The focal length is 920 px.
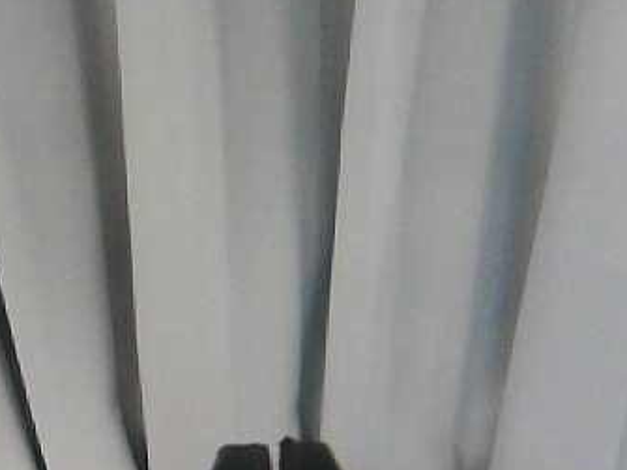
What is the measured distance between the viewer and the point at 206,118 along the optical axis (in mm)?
491

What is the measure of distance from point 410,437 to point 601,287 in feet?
0.57

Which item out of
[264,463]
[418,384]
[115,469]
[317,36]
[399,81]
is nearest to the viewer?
[264,463]

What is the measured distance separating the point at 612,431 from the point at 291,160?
26.9 cm

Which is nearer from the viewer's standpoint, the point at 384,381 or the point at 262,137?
the point at 262,137

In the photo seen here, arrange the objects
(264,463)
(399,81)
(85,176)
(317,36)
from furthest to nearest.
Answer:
1. (85,176)
2. (317,36)
3. (399,81)
4. (264,463)

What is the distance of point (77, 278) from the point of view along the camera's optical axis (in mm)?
575

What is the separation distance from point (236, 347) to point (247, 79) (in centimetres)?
17.5

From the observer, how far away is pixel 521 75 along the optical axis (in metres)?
0.51

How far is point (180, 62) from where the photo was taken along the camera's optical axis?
1.564ft

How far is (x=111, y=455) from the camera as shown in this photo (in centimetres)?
66.4

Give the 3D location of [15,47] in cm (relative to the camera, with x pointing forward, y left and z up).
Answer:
(49.9, 16.1, 10.1)

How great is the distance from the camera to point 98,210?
0.57 metres

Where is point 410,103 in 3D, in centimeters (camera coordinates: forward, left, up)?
(48.7, -5.0, 6.8)

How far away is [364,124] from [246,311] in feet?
0.48

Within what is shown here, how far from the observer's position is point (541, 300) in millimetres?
548

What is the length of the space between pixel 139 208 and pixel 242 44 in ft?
0.40

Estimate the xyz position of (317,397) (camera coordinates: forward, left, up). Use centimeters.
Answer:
(63.0, -0.3, -11.2)

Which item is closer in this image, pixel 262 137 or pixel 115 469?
pixel 262 137

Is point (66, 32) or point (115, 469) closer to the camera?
point (66, 32)

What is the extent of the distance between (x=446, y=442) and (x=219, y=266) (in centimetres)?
21.9

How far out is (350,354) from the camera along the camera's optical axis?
57.6cm

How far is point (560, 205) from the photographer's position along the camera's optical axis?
51.4 cm
